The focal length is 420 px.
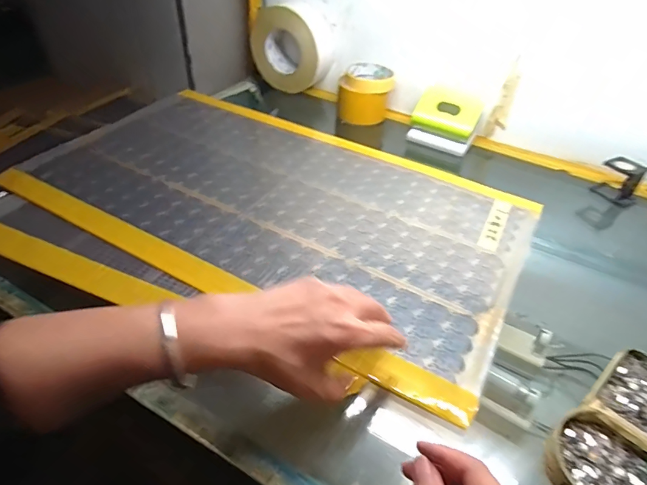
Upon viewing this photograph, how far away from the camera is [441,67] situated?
75.6 cm

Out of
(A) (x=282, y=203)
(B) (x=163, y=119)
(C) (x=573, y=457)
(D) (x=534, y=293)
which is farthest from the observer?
(D) (x=534, y=293)

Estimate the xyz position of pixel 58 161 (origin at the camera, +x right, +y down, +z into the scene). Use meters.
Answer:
(-0.377, -0.114, 0.612)

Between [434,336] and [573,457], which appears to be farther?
[434,336]

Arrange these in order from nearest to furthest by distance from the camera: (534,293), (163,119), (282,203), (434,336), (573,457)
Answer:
(573,457) < (434,336) < (282,203) < (163,119) < (534,293)

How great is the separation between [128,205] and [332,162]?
0.284m

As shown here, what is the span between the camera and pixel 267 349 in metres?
0.273

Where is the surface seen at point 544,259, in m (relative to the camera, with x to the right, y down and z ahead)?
(0.416, 0.033, 0.786)

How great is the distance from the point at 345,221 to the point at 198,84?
30.35 inches

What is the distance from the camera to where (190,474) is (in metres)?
0.545

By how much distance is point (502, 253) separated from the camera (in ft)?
1.654

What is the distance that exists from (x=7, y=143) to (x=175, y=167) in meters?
0.701

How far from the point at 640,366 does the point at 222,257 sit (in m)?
0.427

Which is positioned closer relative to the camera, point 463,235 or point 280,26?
point 463,235

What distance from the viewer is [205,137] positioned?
673 mm

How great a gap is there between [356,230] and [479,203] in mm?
183

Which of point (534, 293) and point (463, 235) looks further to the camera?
point (534, 293)

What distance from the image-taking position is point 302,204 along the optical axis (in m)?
0.555

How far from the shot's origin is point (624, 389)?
0.356 meters

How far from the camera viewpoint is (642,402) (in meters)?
0.349

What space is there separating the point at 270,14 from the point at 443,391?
700 mm

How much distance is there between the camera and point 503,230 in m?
0.532

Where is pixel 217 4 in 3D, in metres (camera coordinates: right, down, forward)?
(-0.245, -0.547, 1.010)
